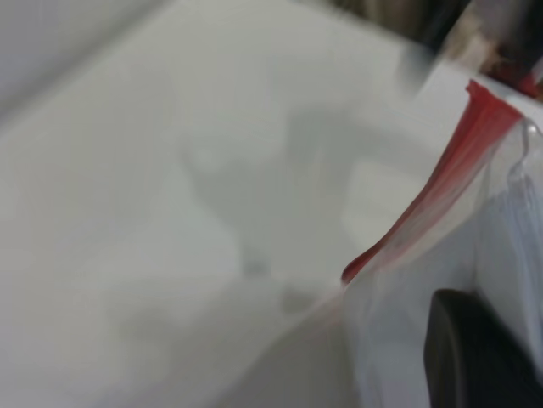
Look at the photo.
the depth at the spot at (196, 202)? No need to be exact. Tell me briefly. In camera coordinates, the spot at (196, 202) has a depth of 0.38 metres.
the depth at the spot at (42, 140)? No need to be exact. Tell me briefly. In camera coordinates, the spot at (42, 140) has a depth of 0.37 metres.
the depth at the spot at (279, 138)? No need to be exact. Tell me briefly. In camera coordinates, the spot at (279, 138) has a depth of 0.46 metres.
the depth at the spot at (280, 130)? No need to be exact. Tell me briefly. In camera coordinates, the spot at (280, 130) has a depth of 0.47 metres.
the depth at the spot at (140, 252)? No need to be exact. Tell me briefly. In camera coordinates, the spot at (140, 252) has a depth of 0.33 metres.
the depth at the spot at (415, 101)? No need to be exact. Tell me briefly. In camera coordinates, the spot at (415, 101) has a depth of 0.57 metres.
